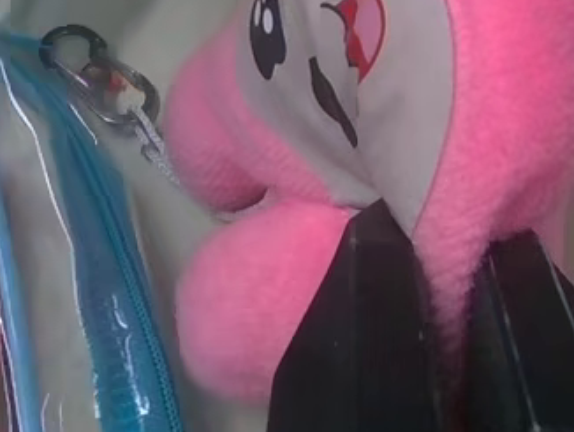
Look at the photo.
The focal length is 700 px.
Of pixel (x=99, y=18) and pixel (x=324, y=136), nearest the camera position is pixel (x=324, y=136).
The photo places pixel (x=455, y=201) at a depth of 73 millimeters.
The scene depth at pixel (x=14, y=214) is 140 millimeters.
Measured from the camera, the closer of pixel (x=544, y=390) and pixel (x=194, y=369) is pixel (x=544, y=390).
